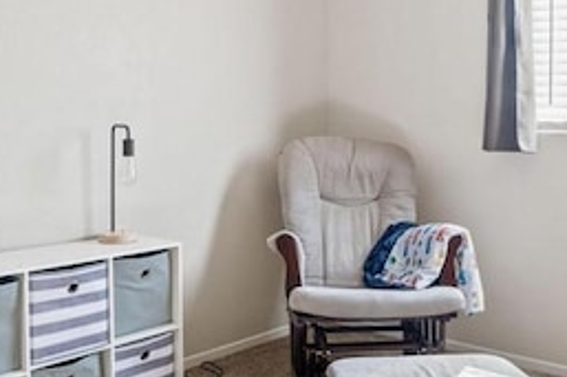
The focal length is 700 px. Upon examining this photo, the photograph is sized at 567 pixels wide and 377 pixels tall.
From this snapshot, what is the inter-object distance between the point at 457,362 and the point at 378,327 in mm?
663

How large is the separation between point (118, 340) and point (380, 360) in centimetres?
97

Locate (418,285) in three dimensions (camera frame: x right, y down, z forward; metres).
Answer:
(0.53, 0.37, 2.75)

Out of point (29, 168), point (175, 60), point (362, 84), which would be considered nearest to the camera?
point (29, 168)

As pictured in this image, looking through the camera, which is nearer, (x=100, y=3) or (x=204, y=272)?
(x=100, y=3)

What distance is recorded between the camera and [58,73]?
2.59 metres

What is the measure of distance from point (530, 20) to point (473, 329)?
145 cm

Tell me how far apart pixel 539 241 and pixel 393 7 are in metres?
1.33

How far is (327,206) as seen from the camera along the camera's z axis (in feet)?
10.5

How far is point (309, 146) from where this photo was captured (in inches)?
126

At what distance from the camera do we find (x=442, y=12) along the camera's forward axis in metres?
3.26

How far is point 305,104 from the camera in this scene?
365 centimetres

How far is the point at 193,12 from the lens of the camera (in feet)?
10.0

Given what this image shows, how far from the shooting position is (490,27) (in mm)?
3002

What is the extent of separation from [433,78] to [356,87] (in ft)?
1.51

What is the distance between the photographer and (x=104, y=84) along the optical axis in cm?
275

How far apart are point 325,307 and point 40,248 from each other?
1055 millimetres

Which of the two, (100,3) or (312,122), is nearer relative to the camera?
(100,3)

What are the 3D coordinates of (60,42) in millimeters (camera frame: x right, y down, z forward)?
(-829, -549, 2586)

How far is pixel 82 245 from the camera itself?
260cm

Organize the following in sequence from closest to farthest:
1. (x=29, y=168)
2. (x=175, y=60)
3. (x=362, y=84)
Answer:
(x=29, y=168)
(x=175, y=60)
(x=362, y=84)

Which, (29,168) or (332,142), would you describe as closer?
(29,168)

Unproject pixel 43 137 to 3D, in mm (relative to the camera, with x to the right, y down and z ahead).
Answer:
(-880, -193, 2575)
